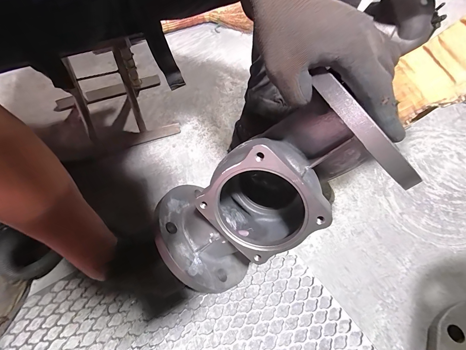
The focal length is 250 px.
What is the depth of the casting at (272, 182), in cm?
31.6
